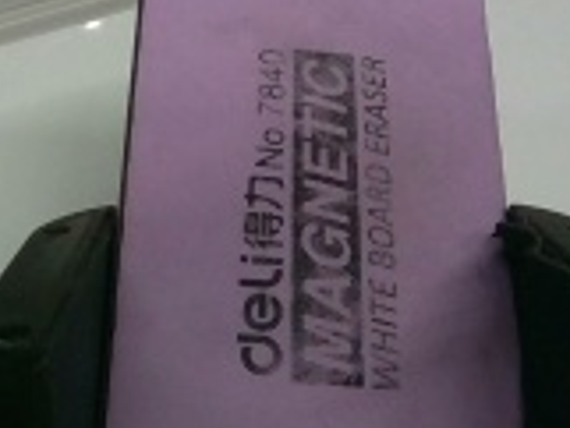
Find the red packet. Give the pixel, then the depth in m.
No red packet visible.
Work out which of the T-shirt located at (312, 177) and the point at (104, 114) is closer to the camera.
Not in view.
Point to a magnetic whiteboard eraser, then give the depth in m.
(313, 295), 0.087 m
